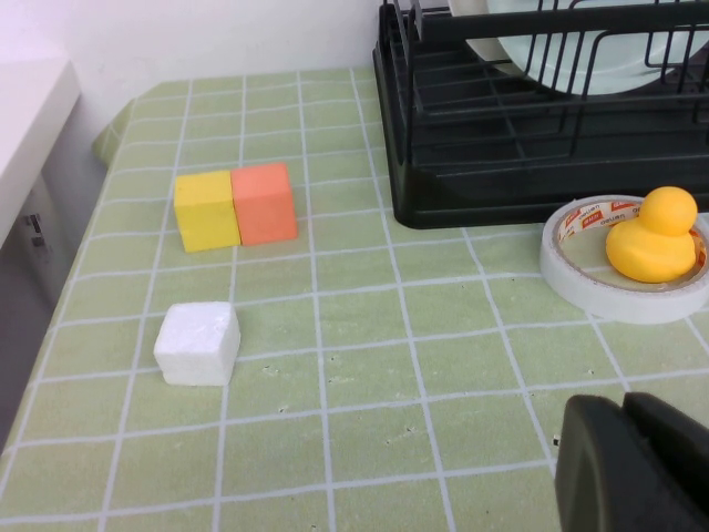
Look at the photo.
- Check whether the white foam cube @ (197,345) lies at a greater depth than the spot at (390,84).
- No.
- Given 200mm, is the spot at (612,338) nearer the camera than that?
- No.
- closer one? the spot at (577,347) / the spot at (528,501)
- The spot at (528,501).
